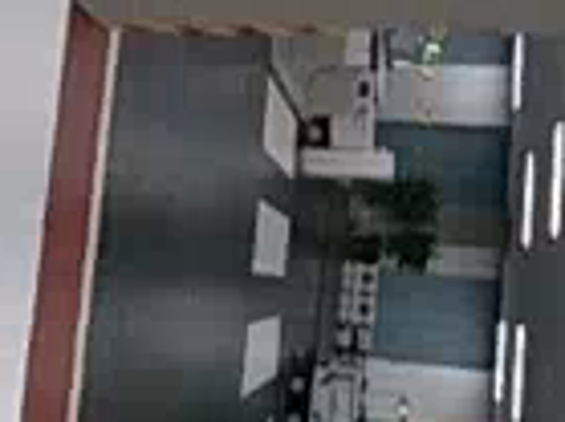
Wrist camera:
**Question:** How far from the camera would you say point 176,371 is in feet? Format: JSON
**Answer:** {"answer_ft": 15.4}

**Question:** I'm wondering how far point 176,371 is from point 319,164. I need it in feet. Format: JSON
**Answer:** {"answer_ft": 16.1}

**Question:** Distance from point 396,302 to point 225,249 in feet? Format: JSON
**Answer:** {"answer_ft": 31.0}

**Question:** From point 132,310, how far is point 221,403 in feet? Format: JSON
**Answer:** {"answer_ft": 7.4}

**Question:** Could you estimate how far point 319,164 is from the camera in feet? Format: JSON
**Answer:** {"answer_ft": 30.6}

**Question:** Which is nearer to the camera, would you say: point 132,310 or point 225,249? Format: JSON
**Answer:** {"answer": "point 132,310"}

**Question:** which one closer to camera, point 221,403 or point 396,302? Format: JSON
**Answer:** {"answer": "point 221,403"}

